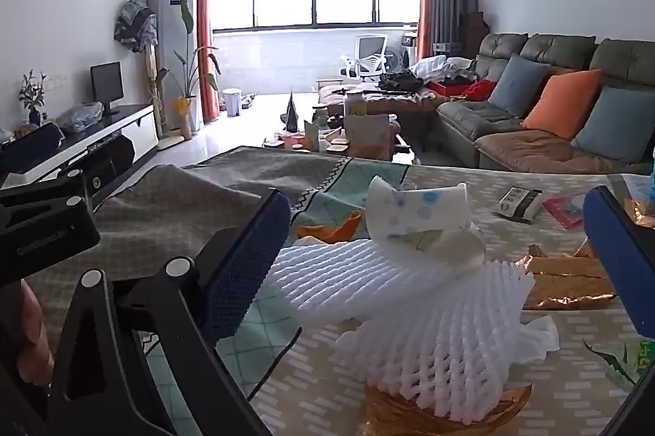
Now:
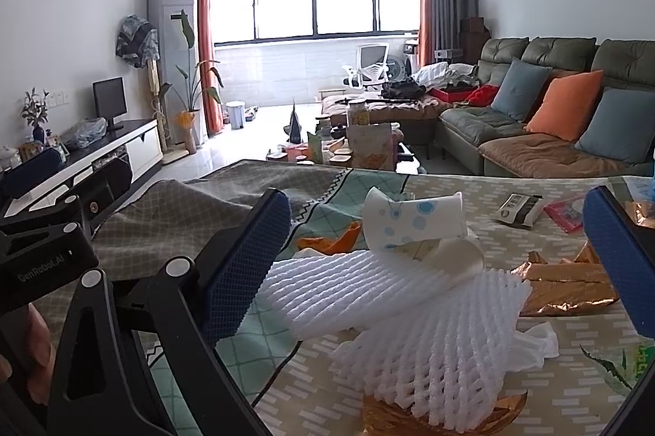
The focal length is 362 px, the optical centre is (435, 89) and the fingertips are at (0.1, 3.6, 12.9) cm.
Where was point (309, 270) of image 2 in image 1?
[311, 259]
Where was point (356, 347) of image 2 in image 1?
[359, 337]
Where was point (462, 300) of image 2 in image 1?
[467, 291]
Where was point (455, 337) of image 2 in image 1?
[460, 328]
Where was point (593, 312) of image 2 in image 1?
[593, 307]
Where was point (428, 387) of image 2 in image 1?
[434, 378]
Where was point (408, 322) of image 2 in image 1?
[412, 312]
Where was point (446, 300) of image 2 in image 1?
[451, 290]
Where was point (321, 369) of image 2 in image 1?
[321, 359]
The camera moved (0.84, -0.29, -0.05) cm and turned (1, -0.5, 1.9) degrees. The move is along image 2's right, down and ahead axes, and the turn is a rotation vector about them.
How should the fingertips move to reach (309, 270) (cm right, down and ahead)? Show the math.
Match in image 1: (311, 259)
Lens distortion: too large to triangulate
Depth by eye ≈ 20.8 cm
Right of the camera ≈ -8.4 cm
Down from the camera ≈ 12.1 cm
From the fingertips = (right, down, depth) - fingertips = (-8.4, 12.1, 20.8) - (0.1, 3.6, 12.9) = (-8.5, 8.5, 7.9) cm
Between the fingers? no
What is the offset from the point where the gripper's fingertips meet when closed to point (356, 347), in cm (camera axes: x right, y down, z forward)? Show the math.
Match in image 1: (359, 337)
Lens distortion: too large to triangulate
Depth by eye ≈ 16.3 cm
Right of the camera ≈ -4.5 cm
Down from the camera ≈ 14.7 cm
From the fingertips = (right, down, depth) - fingertips = (-4.5, 14.7, 16.3) - (0.1, 3.6, 12.9) = (-4.6, 11.1, 3.4) cm
Between the fingers? no
